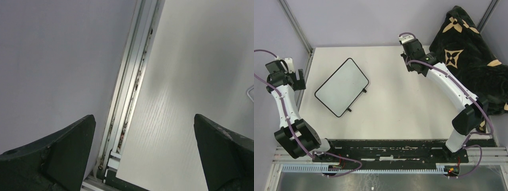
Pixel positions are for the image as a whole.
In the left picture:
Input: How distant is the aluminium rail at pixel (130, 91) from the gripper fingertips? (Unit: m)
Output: About 0.221m
